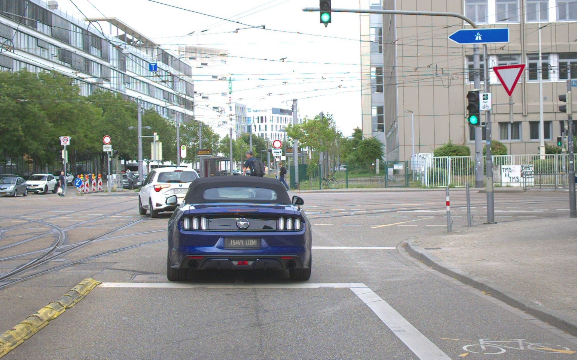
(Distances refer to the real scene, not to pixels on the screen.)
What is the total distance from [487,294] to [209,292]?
3368 millimetres

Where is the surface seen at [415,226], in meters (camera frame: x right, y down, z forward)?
(3.16, 1.21, 25.14)

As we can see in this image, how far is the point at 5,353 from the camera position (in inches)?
322

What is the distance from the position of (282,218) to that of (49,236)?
11305 millimetres

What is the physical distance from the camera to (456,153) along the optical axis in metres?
68.2

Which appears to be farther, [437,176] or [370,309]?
[437,176]

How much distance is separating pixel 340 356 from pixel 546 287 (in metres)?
4.55

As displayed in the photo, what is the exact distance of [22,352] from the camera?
843 cm

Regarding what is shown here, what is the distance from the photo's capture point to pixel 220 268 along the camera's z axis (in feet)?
41.1

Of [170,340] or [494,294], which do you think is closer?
[170,340]

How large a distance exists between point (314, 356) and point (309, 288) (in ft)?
15.4

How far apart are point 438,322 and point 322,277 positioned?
4135 mm

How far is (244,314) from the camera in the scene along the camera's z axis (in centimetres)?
1067

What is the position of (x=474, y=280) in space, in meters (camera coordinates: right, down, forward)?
(2.50, 1.37, 13.69)

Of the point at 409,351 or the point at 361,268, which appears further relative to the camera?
the point at 361,268

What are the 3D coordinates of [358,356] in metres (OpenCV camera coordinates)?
(0.58, 1.46, 8.35)

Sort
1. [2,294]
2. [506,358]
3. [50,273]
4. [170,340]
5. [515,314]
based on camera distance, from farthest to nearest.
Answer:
[50,273] > [2,294] > [515,314] > [170,340] > [506,358]

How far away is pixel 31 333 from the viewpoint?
9110 mm

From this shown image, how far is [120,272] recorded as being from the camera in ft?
48.2

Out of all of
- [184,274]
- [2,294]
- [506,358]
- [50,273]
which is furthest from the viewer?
[50,273]

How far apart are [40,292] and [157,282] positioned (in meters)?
1.70

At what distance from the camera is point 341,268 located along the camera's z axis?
1558 centimetres

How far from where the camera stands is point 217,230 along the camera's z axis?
40.9ft
